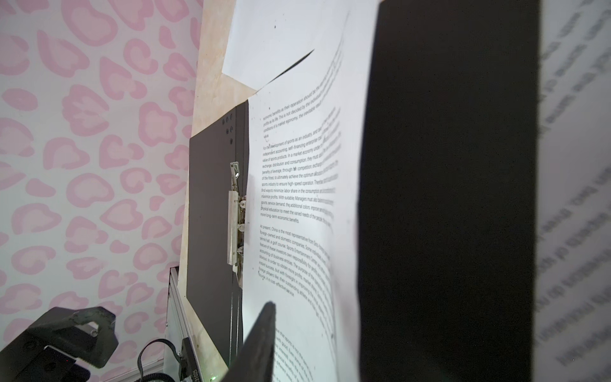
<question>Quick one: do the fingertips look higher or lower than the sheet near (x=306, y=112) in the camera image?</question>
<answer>Lower.</answer>
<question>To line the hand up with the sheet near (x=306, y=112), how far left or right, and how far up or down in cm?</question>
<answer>Right: 0.4 cm, up: 6.5 cm.</answer>
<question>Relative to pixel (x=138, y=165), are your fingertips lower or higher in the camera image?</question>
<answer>Lower.</answer>
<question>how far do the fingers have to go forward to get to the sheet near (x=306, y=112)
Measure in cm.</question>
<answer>10.9 cm.</answer>
